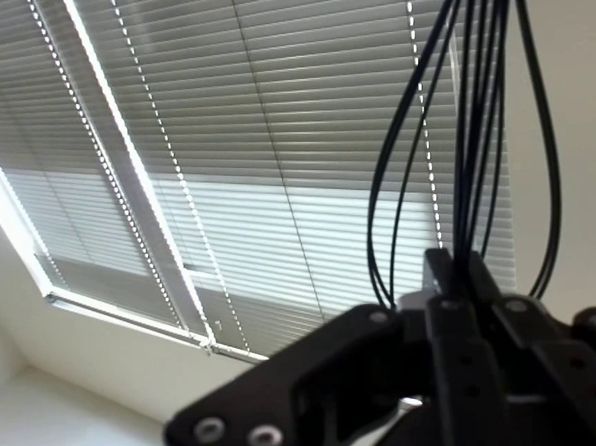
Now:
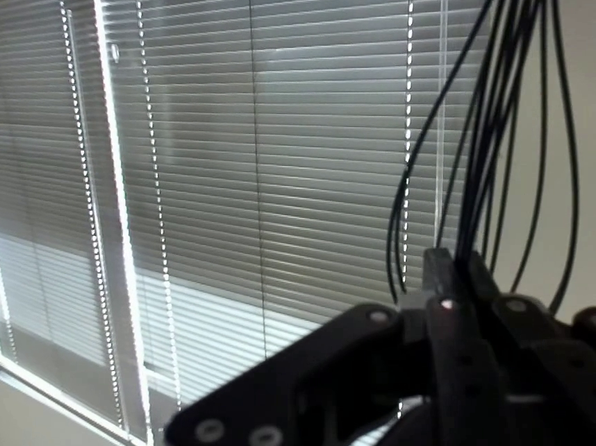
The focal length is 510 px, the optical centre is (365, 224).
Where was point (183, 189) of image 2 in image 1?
[171, 78]
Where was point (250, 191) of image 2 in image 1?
[241, 63]
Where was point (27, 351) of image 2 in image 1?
[74, 277]
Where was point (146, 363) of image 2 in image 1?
[185, 264]
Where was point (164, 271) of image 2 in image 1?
[177, 171]
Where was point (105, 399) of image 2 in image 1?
[158, 306]
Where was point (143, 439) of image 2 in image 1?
[203, 334]
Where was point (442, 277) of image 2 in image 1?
on the gripper
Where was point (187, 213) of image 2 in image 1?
[182, 104]
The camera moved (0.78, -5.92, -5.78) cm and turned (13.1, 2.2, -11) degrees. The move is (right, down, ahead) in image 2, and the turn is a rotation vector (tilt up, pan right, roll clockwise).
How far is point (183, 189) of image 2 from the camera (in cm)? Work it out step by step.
Same point in image 1: (171, 78)
Lens distortion: small
Corrected for the turn = (171, 78) rotated by (-13.1, -2.2, 11) degrees = (177, 162)
Shift in y = 162 - 189 = -27 px
Pixels from centre = 162 - 224 = -62 px
Depth = (focal length * move down - pixels from centre * move ahead) / shift = (510 * (-5.92) - (-62) * (-5.78)) / (-27) = (-3019.2 - 358.36) / (-27) = -3377.56 / (-27) = 125.1 cm
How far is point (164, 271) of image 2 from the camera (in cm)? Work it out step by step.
Same point in image 1: (177, 171)
Lens distortion: small
Corrected for the turn = (177, 171) rotated by (-13.1, -2.2, 11) degrees = (158, 250)
Shift in y = 250 - 271 = -21 px
Pixels from centre = 250 - 224 = 26 px
Depth = (focal length * move down - pixels from centre * move ahead) / shift = (510 * (-5.92) - 26 * (-5.78)) / (-21) = (-3019.2 - (-150.28)) / (-21) = -2868.92 / (-21) = 136.6 cm
